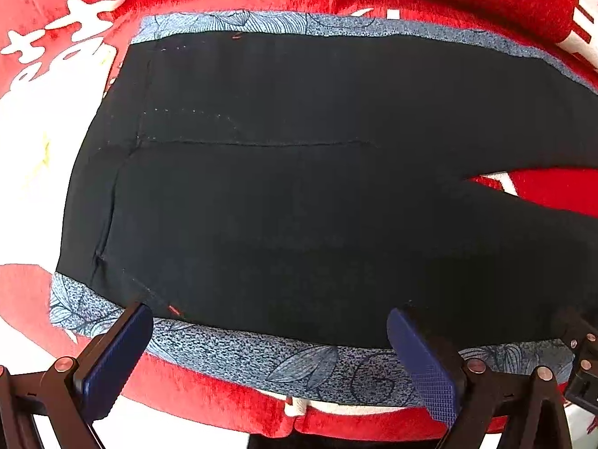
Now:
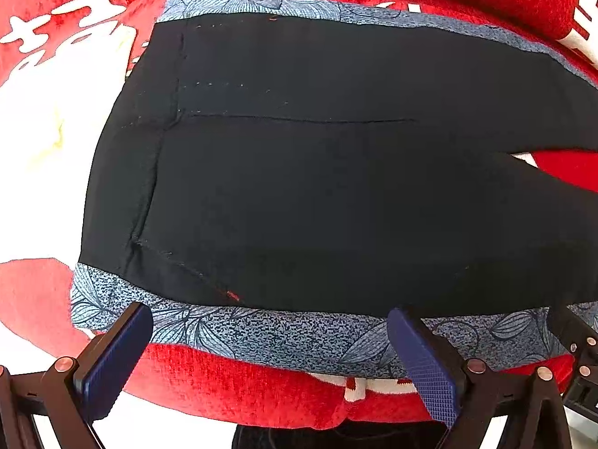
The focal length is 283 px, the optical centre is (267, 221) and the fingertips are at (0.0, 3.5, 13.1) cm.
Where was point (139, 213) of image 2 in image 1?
[102, 232]
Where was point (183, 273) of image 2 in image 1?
[136, 287]
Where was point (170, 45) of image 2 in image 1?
[139, 69]
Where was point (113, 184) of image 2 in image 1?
[84, 204]
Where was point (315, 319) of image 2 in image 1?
[243, 338]
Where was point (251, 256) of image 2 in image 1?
[191, 276]
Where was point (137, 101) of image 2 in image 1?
[108, 125]
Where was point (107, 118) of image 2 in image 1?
[83, 139]
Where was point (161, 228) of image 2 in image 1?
[121, 246]
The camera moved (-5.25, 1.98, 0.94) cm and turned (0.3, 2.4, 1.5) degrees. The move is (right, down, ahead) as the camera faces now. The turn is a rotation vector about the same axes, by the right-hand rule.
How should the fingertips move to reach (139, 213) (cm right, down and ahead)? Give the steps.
In image 1: (102, 232)
Lens distortion: too large to triangulate
Depth ≈ 19.2 cm
Right of the camera ≈ -9.4 cm
Down from the camera ≈ -0.6 cm
From the fingertips = (right, down, depth) − fingertips = (-9.4, -0.6, 19.2) − (0.0, 3.5, 13.1) = (-9.4, -4.1, 6.1) cm
Would closing now pinch that exact spot? no
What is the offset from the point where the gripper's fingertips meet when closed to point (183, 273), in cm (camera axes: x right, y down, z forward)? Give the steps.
In image 1: (136, 287)
Lens distortion: too large to triangulate
Depth ≈ 18.5 cm
Right of the camera ≈ -5.8 cm
Down from the camera ≈ 3.6 cm
From the fingertips = (right, down, depth) − fingertips = (-5.8, 3.6, 18.5) − (0.0, 3.5, 13.1) = (-5.8, 0.1, 5.4) cm
Would closing now pinch that exact spot? no
